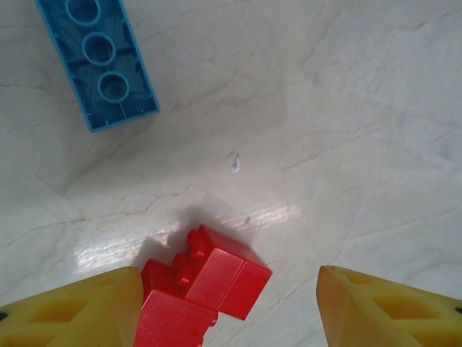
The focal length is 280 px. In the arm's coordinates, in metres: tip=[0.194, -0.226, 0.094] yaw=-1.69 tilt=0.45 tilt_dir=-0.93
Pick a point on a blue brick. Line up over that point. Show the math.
Blue brick: at (97, 61)
Spot straight below the gripper: (183, 216)
Error right in the image ≈ -0.039 m
Error up in the image ≈ 0.079 m
Image right, in the arm's axes = (cos(yaw), sin(yaw)) = (cos(-1.69), sin(-1.69)) = (-0.119, -0.993)
Image up, in the arm's axes = (-sin(yaw), cos(yaw)) = (0.993, -0.119)
Move = error right · image right + error up · image up = -0.039 · (-0.119, -0.993) + 0.079 · (0.993, -0.119) = (0.083, 0.029) m
Goal = tip + move = (0.194, -0.226) + (0.083, 0.029) = (0.277, -0.197) m
Length of the move = √(0.083² + 0.029²) = 0.088 m
Lined up to begin with (within 0.02 m)? 0.088 ≥ 0.02, so no
